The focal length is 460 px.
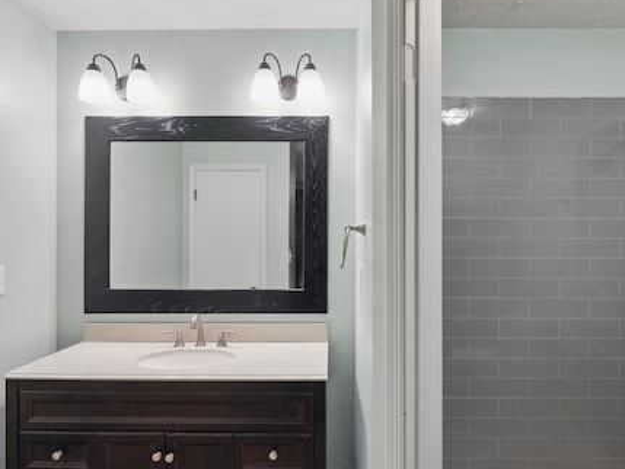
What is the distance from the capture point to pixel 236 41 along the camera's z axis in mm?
2138

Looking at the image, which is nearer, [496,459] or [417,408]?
[417,408]

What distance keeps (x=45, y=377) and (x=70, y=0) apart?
1455mm

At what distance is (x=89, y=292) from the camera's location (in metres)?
2.14

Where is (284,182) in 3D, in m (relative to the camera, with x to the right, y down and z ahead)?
(-0.12, -0.23, 2.11)

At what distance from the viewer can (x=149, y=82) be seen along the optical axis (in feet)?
6.74

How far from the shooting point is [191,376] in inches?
62.1

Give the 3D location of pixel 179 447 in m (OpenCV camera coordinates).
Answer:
(-0.45, 0.72, 1.56)

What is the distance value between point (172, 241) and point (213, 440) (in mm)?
928

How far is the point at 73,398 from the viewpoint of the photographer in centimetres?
159

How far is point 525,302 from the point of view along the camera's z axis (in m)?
2.09

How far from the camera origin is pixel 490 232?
2096 mm

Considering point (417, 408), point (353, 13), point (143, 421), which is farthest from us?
point (353, 13)

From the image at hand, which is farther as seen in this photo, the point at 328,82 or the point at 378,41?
the point at 328,82

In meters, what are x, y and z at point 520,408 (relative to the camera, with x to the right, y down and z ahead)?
(0.96, 0.80, 2.09)

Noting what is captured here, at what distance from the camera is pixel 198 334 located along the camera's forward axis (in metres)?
2.02

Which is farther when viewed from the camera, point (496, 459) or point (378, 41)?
point (496, 459)

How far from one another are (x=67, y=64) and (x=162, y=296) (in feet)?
3.74

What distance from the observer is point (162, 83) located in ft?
7.05

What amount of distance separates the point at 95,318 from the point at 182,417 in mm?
837

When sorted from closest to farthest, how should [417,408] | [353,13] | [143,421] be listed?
1. [417,408]
2. [143,421]
3. [353,13]

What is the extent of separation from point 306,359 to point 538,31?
178 cm

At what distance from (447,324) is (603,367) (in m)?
0.73
